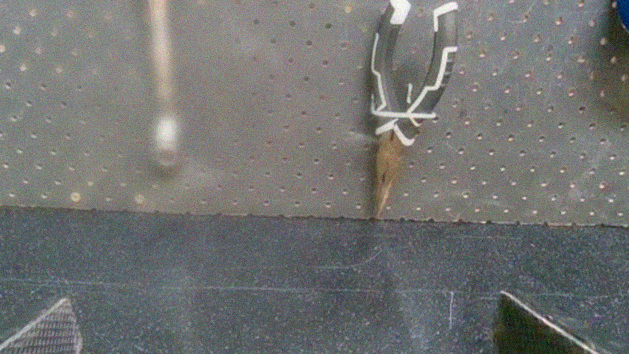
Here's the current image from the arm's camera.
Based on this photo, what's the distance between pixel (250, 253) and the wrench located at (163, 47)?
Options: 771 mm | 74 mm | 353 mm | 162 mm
162 mm
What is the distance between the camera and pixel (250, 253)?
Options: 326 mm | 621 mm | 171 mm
326 mm
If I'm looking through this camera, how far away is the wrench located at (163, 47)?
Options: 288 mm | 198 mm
288 mm
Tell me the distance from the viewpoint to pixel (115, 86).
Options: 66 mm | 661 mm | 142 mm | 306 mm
306 mm
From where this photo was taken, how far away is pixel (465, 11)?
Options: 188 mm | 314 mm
314 mm
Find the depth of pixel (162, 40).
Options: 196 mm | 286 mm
286 mm
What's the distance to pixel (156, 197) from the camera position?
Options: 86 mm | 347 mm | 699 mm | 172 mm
347 mm
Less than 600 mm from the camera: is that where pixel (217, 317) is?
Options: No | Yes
Yes
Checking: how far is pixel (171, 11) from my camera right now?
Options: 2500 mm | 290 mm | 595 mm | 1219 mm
290 mm
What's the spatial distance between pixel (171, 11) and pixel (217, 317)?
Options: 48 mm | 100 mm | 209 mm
209 mm
